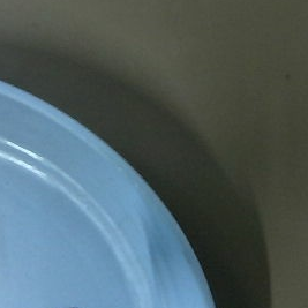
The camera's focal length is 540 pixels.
Find out if point (287, 278) is farther than 0.4m from the camera -> Nope.
Find the depth of point (101, 86). Report lengths in m. Leave out the unit. -> 0.172
What's the depth of point (101, 82) in this frame, in m? Leave out the unit. -> 0.171
I'd like to know the distance between point (101, 86) and point (272, 205). Report lengths in m. Leave out the unit. -> 0.069
please estimate depth for point (272, 205)
Report lengths in m. Leave out the unit. -> 0.176
So how far away from us is point (249, 68) in this picture, in m? Leave out the unit. -> 0.166
Tell me if point (303, 122) is nearer to the camera than 0.3m. -> Yep.
